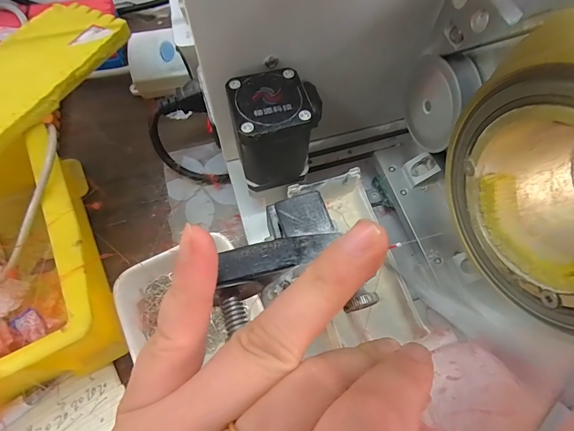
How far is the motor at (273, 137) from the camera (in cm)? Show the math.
Edge pixels: (268, 71), (291, 183)
Actual span ~ 6.9 cm
Span in pixels = sqrt((291 - 268)**2 + (183 - 71)**2) = 114 px
Focal length ~ 340 px
Depth = focal length * actual span / span in pixels = 340 * 6.9 / 114 = 20.6 cm
